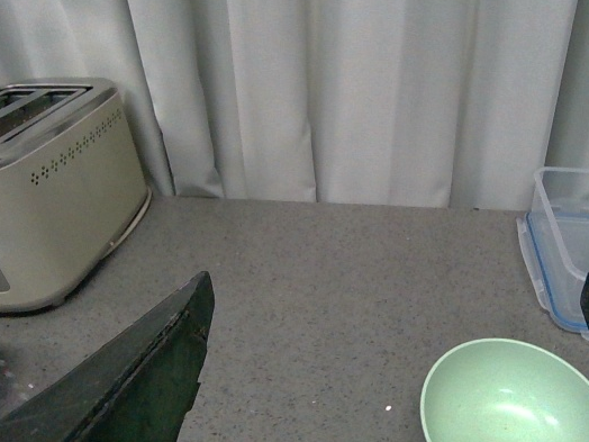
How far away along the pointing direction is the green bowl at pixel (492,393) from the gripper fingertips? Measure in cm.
15.7 cm
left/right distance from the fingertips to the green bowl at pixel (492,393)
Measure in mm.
right by 108 mm
